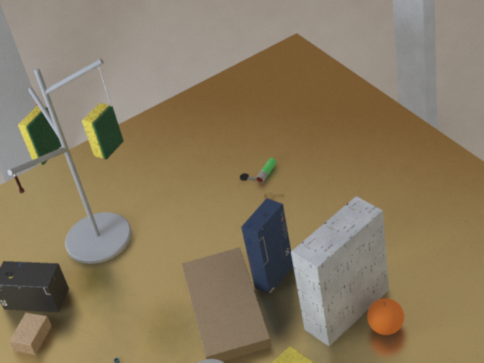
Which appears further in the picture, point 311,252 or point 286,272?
point 286,272

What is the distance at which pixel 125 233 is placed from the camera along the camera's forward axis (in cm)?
201.8

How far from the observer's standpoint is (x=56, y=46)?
3.822m

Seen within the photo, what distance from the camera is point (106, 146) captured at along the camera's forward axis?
180.9 cm

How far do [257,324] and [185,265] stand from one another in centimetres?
22.1

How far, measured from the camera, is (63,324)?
1875mm

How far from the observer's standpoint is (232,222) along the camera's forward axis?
2.012 meters

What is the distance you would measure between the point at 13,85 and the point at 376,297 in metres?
1.594

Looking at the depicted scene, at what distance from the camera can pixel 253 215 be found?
1769mm

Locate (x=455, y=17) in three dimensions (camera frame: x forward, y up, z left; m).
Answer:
(3.543, 0.611, -0.794)

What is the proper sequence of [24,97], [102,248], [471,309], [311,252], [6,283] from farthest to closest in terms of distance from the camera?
[24,97] > [102,248] > [6,283] > [471,309] > [311,252]

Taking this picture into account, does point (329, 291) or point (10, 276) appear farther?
point (10, 276)

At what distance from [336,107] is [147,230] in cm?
54.8

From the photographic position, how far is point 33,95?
6.281 feet

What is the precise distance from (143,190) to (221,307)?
16.94 inches

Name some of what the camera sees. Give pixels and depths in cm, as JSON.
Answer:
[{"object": "box", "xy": [268, 246], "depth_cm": 178.2}]

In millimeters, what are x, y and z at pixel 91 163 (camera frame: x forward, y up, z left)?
(2230, 42, 353)

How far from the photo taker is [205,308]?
71.43 inches
